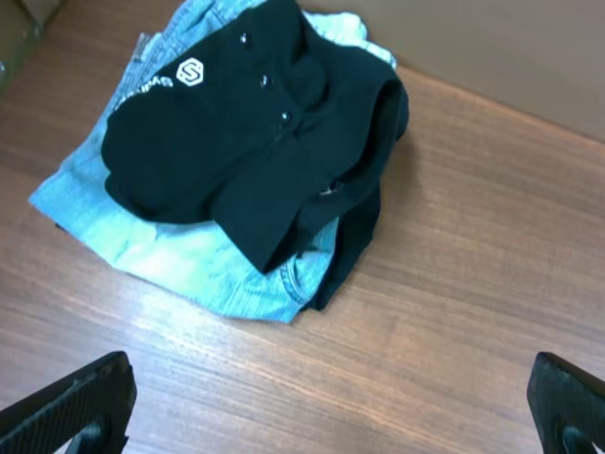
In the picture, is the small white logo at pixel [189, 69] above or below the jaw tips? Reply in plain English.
In the picture, the small white logo at pixel [189, 69] is above the jaw tips.
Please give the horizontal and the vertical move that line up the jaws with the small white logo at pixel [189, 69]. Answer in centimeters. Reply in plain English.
In the plane at right angles to the fingers, the tool must move to align with the small white logo at pixel [189, 69] by 12.6 centimeters left and 3.9 centimeters up.
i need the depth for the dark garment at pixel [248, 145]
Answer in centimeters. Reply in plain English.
The dark garment at pixel [248, 145] appears at a camera distance of 33.9 centimeters.
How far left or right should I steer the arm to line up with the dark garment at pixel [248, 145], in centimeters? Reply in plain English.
Laterally, the dark garment at pixel [248, 145] lies away from the gripper tips by 7.1 centimeters left.
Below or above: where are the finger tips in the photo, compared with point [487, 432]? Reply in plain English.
The finger tips appear above point [487, 432] in the photo.
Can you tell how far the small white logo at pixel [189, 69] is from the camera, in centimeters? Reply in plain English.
The camera sees the small white logo at pixel [189, 69] at a depth of 35.5 centimeters.
